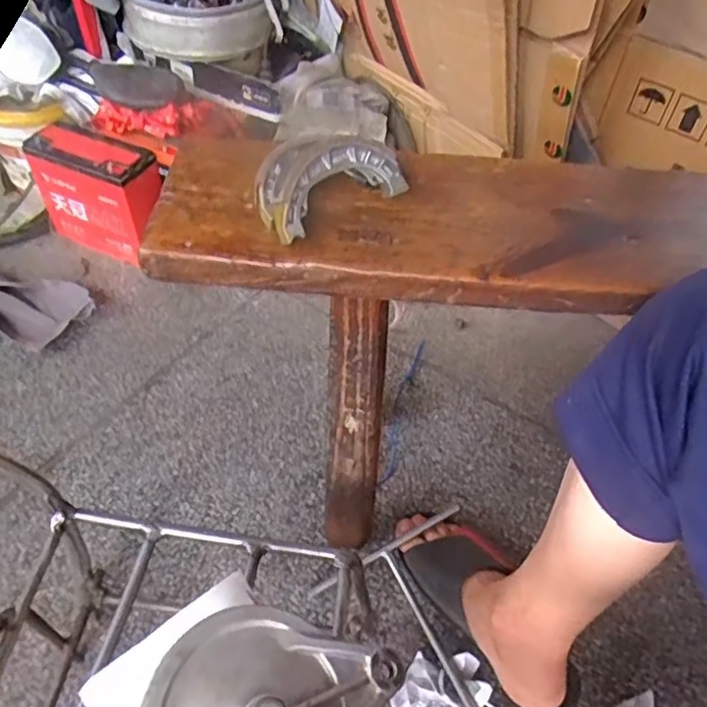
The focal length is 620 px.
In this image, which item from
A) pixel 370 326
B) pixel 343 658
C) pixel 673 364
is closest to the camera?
pixel 673 364

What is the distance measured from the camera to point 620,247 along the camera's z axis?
0.43 meters

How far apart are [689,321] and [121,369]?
0.73 metres

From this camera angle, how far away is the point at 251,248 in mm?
416

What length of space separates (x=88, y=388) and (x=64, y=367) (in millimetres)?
58

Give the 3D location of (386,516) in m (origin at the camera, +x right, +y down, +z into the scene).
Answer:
(0.039, 0.194, 0.735)

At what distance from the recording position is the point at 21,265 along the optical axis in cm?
101.8

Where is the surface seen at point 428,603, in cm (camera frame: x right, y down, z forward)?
(8.1, 26.7, 66.0)

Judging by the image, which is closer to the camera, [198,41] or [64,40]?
[198,41]

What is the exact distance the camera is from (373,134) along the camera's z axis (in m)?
0.94

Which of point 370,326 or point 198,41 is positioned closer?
point 370,326

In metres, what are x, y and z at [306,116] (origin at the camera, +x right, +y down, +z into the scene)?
(-0.072, -0.358, 0.931)

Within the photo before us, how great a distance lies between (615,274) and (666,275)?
38mm

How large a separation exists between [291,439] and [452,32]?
1.789 feet

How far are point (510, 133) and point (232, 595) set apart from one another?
66.2cm

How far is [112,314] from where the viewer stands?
3.061 feet

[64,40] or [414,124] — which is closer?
[414,124]

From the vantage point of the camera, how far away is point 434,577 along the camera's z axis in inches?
25.26

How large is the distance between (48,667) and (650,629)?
2.047 ft

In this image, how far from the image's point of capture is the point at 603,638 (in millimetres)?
652

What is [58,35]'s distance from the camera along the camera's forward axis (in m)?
1.07

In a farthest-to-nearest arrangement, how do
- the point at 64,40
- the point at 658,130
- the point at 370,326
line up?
the point at 64,40
the point at 658,130
the point at 370,326

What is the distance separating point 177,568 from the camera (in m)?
0.67
